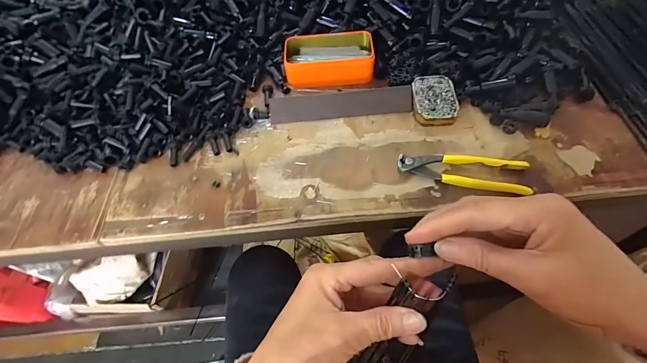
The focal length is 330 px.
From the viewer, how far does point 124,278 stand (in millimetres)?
870

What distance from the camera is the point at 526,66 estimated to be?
1.622ft

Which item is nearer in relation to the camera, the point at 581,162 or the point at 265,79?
the point at 581,162

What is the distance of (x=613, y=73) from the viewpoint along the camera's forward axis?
490mm

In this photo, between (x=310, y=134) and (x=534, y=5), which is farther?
(x=534, y=5)

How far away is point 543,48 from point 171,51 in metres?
0.59

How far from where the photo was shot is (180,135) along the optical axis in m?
0.49

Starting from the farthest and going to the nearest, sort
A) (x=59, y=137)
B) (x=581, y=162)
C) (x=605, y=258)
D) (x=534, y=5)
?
(x=534, y=5) > (x=59, y=137) > (x=581, y=162) > (x=605, y=258)

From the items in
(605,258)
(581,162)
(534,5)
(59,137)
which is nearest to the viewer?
(605,258)

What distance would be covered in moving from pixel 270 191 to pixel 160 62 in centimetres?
27.6

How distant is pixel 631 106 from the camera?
1.527ft

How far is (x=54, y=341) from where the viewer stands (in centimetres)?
103.7

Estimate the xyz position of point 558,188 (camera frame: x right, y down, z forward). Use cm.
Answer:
(29.8, 0.9, 42.1)

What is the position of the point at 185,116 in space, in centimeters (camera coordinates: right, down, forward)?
(-20.8, -9.8, 49.8)

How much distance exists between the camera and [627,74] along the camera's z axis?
1.589 feet

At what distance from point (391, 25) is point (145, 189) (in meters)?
0.47

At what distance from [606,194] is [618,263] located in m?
0.29

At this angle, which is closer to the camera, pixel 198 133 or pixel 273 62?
pixel 198 133

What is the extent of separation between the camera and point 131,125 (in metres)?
0.49

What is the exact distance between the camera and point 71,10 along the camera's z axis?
57.1 cm

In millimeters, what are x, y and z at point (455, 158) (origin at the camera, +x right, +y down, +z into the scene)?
(181, -32, 454)

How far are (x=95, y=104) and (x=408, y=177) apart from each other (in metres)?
0.48

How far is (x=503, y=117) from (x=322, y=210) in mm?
291
